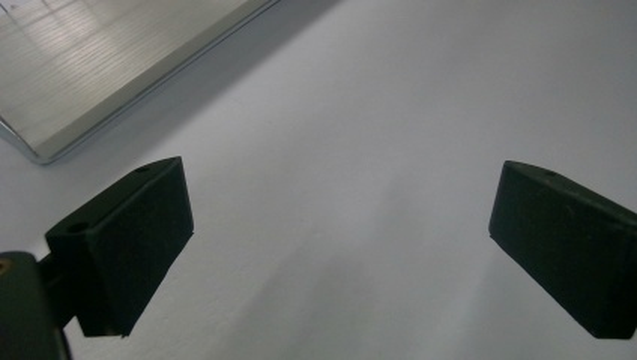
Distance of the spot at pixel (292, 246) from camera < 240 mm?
Yep.

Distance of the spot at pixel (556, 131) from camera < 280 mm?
Yep.

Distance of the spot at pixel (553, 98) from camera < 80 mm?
Nope.

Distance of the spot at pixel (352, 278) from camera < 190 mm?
Yep.

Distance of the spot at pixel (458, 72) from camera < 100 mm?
Nope.

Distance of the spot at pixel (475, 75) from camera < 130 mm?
Nope.

